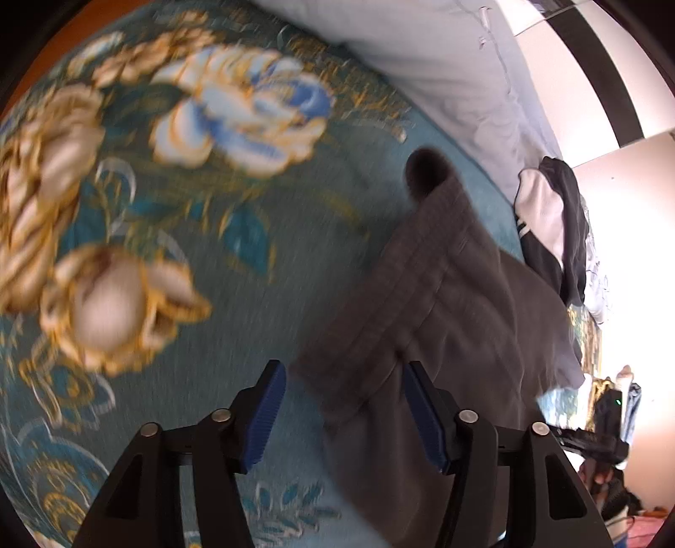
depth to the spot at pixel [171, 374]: 5.2 inches
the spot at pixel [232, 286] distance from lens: 6.3 inches
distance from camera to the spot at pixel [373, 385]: 6.6 inches
